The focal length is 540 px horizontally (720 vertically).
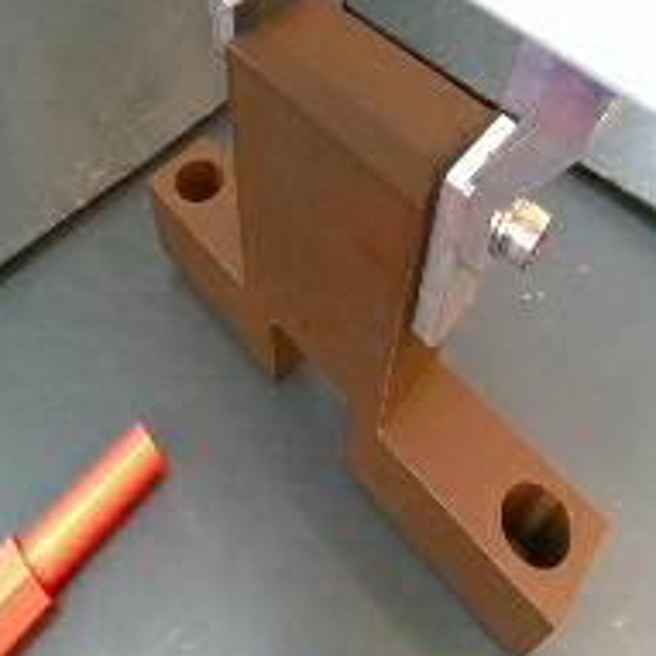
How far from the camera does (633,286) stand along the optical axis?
239 mm

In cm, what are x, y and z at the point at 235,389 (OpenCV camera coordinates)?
(-3.6, 1.8, 20.8)

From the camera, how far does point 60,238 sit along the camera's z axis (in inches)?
9.48

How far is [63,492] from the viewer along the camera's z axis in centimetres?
18.5

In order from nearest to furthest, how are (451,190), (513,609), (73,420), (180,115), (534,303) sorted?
(451,190), (513,609), (73,420), (534,303), (180,115)

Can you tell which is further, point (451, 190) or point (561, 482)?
point (561, 482)

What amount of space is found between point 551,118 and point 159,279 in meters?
0.175

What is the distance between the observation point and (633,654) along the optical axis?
16.8 cm

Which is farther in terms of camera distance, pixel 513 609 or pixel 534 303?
pixel 534 303

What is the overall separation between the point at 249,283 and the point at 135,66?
0.385 feet

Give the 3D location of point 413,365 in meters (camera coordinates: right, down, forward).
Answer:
(0.027, 0.009, 0.171)

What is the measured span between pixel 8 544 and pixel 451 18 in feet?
0.913

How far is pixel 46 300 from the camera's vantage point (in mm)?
224

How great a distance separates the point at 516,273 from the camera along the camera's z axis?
0.788ft

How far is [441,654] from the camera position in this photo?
166 mm

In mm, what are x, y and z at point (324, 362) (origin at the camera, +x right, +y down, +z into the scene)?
(-1, 9, 181)

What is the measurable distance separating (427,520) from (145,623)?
0.304ft

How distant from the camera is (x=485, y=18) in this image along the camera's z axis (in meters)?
0.287

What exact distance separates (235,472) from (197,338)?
4.9 centimetres

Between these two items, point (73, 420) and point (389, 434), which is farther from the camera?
point (73, 420)

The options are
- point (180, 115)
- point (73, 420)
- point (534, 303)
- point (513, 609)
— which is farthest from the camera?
point (180, 115)

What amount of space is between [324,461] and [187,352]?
0.066m

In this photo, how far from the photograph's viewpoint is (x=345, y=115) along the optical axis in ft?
0.427
